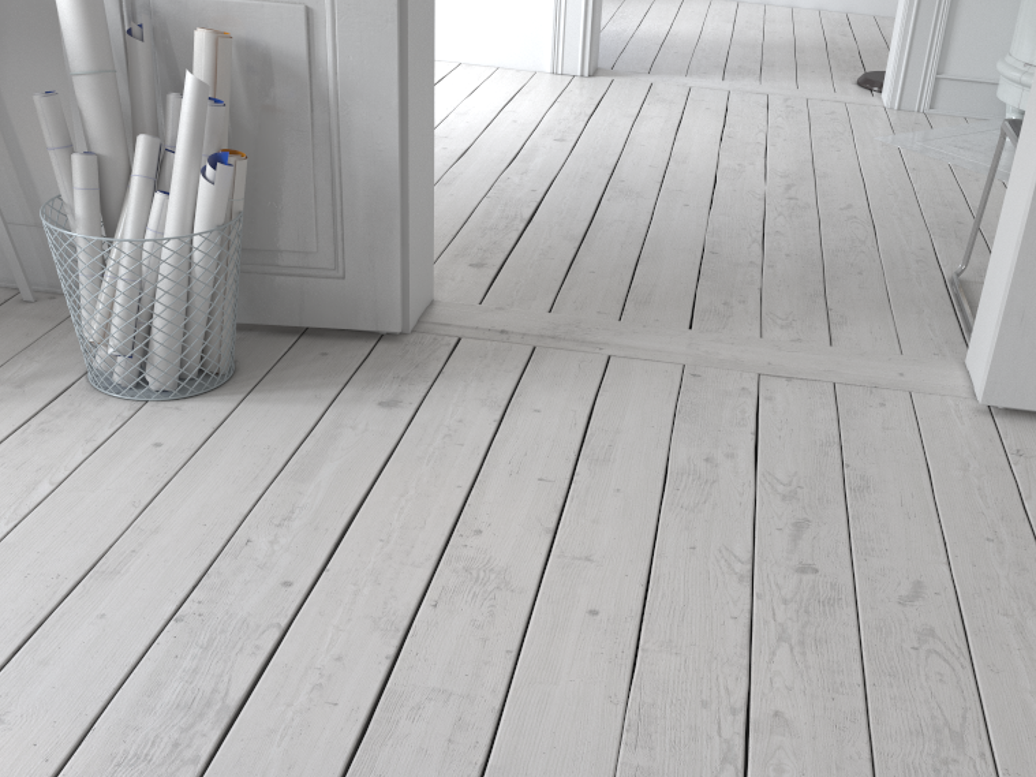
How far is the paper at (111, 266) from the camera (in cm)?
241.6
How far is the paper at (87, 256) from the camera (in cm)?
240.4
